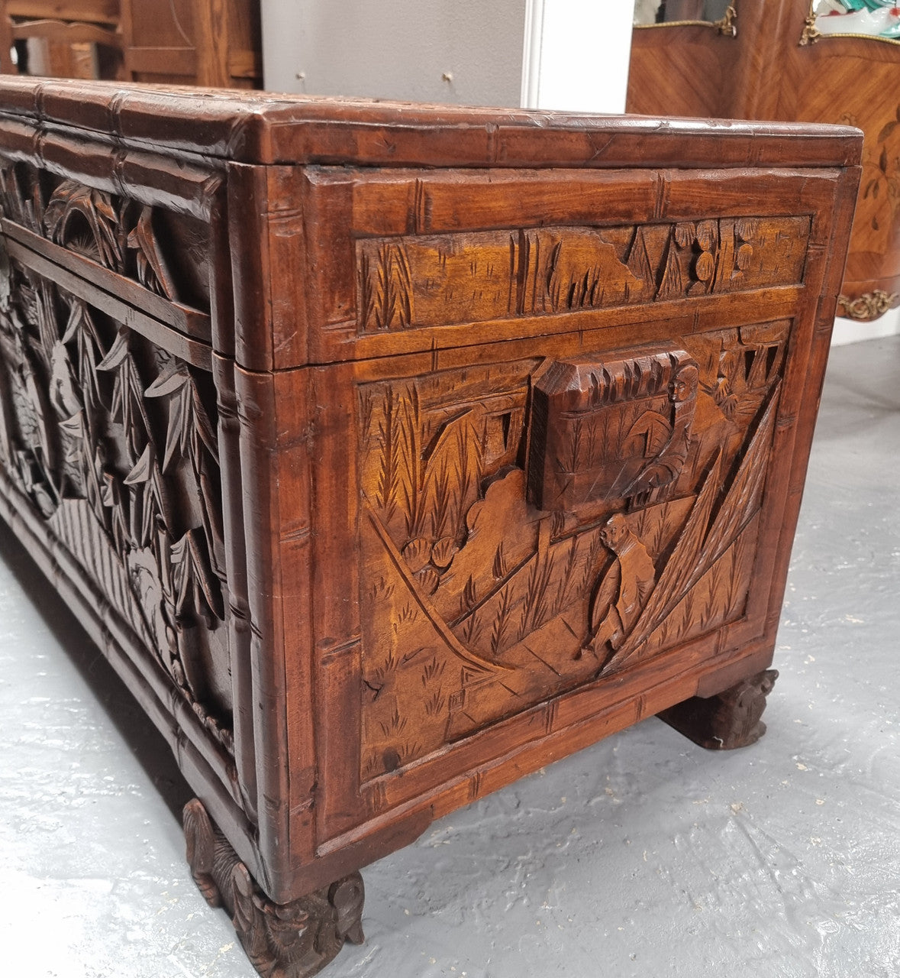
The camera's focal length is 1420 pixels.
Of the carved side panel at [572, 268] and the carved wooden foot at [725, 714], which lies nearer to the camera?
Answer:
The nearer one is the carved side panel.
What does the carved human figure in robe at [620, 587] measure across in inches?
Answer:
It's about 1.7 in across.
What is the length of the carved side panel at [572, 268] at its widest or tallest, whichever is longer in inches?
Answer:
My estimate is 12.8 in.
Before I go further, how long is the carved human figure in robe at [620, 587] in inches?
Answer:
It comes to about 4.7 in.
